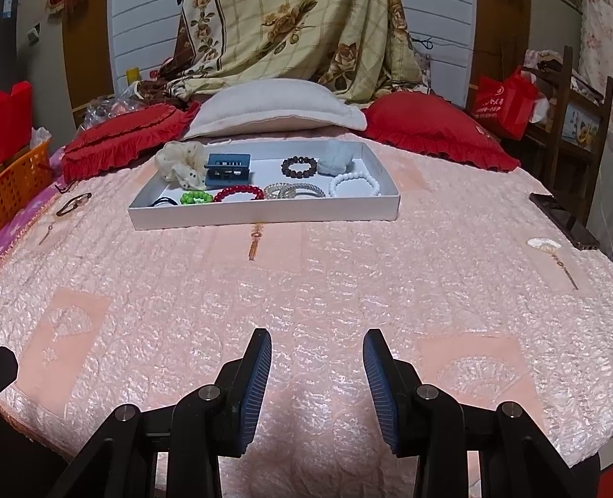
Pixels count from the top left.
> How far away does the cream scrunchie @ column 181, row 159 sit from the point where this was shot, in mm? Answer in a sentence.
Along the camera's viewing axis, the cream scrunchie @ column 181, row 159 is 405 millimetres out.
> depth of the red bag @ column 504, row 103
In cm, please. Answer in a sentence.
The red bag @ column 504, row 103 sits 88.7 centimetres from the camera.
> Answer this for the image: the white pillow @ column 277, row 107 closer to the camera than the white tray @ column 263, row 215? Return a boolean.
False
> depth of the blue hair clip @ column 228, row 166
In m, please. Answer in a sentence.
From the viewpoint of this photo, the blue hair clip @ column 228, row 166 is 0.393 metres away.
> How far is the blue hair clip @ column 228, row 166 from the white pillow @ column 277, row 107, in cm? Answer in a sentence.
Measured in 3D, the distance from the blue hair clip @ column 228, row 166 to the white pillow @ column 277, row 107 is 25.0 centimetres.
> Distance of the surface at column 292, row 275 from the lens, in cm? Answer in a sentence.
In camera coordinates, the surface at column 292, row 275 has a depth of 26.6 centimetres.
